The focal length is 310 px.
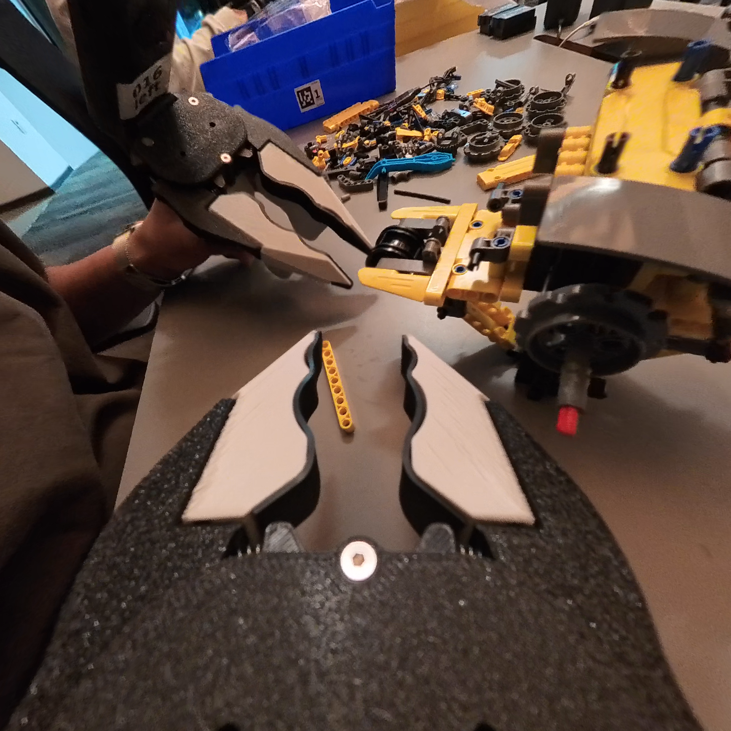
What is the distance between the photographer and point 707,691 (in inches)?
4.18

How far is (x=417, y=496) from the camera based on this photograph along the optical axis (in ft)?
0.24

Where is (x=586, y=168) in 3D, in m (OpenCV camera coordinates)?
(0.068, -0.061, 0.094)

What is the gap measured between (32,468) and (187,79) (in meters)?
0.83

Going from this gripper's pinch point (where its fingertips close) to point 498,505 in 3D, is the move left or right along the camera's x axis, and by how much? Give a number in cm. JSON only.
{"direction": "right", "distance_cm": 2.8}

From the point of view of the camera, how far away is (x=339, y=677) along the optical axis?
0.132ft

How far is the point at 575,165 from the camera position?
10.1 cm

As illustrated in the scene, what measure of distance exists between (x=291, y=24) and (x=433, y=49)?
0.833 ft

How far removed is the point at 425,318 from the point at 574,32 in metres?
0.55

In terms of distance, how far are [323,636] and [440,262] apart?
14.4 centimetres

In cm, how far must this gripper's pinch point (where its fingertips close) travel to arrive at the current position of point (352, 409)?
6.2

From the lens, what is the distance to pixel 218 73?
42.3 cm

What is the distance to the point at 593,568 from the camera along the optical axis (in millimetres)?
55

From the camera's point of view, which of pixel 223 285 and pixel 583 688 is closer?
pixel 583 688

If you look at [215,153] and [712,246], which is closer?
[712,246]

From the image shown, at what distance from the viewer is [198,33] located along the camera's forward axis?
0.70 metres

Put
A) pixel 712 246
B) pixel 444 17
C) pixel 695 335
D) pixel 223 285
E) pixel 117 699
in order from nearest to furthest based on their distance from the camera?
1. pixel 117 699
2. pixel 712 246
3. pixel 695 335
4. pixel 223 285
5. pixel 444 17

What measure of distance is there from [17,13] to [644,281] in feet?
5.03

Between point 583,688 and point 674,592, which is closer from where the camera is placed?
point 583,688

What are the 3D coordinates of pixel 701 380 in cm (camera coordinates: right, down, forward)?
(17.7, 0.8, 16.1)

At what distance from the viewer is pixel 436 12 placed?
1.937 ft

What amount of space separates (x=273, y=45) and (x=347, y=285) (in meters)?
0.43

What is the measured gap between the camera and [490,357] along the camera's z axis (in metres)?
0.20

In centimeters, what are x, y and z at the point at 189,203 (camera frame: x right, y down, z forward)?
(-11.1, -10.2, 19.4)

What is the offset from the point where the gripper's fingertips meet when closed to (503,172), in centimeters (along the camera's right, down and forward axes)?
(13.1, -16.9, 13.9)

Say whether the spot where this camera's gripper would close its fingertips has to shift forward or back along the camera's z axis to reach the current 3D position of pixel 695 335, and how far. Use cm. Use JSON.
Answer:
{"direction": "back", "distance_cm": 6.9}

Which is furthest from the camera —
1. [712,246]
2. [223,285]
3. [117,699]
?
[223,285]
